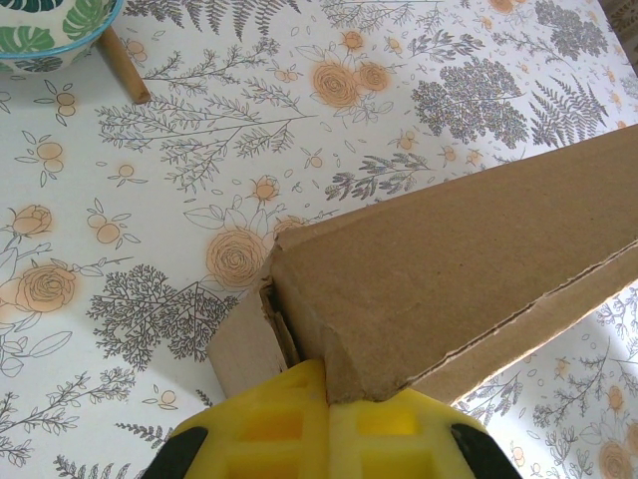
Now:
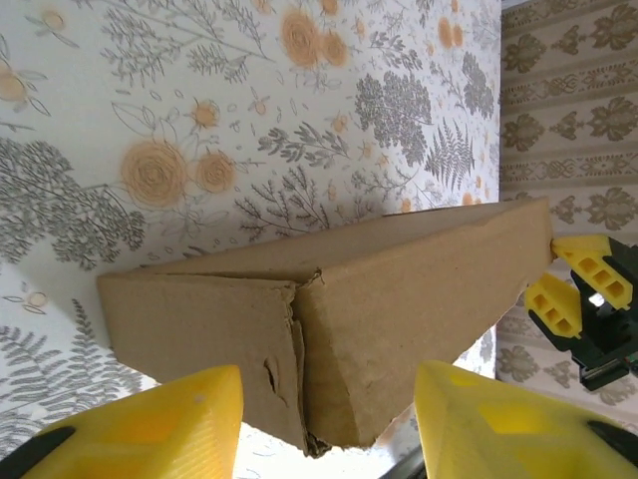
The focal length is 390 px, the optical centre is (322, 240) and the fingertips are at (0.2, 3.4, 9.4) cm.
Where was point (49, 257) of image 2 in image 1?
[168, 358]
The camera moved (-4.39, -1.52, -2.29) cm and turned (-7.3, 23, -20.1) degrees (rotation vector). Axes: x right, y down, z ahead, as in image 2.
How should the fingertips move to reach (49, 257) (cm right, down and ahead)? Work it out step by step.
Match in image 1: (168, 358)
Lens distortion: small
With the camera's turn undone = (168, 358) rotated by (7.3, -23, 20.1) degrees = (-87, 225)
Shift in x = -87 - 49 = -136 px
Pixels from centre = -87 - 322 = -409 px
Depth = (focal length · move right - pixels from centre · move ahead) / shift = (390 · (-4.39) - (-409) · (-2.29)) / (-136) = (-1712.1 - 936.61) / (-136) = -2648.71 / (-136) = 19.5 cm
Right of the camera ≈ -13.9 cm
Down from the camera ≈ 0.9 cm
From the fingertips = (right, down, depth) - fingertips = (-13.9, 0.9, 19.5) - (0.2, 3.4, 9.4) = (-14.1, -2.5, 10.1) cm
Would the fingertips close on that exact spot? no
